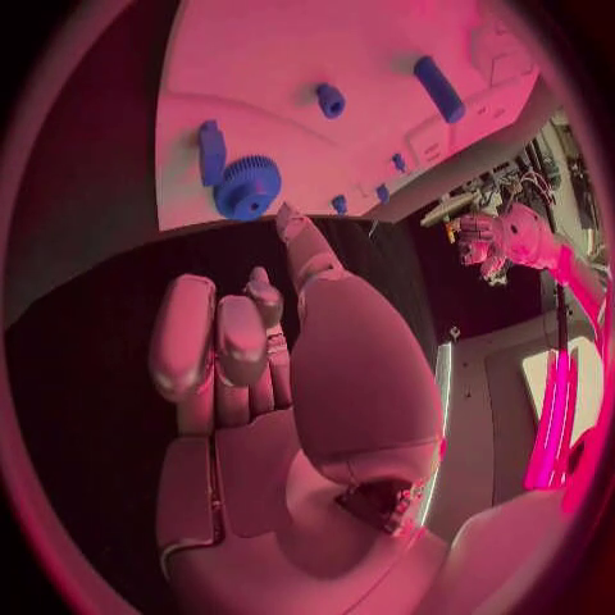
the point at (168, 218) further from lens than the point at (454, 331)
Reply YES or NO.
NO

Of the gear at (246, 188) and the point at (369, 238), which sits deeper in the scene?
the point at (369, 238)

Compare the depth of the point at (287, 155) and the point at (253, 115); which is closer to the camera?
the point at (253, 115)

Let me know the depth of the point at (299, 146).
roughly 11.8 cm

